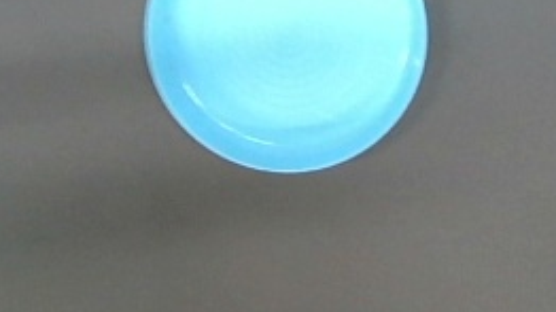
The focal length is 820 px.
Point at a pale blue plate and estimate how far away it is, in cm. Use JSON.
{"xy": [287, 15], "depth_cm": 55.6}
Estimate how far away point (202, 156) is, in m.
0.570
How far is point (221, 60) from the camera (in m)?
0.560
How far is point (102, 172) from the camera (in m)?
0.572
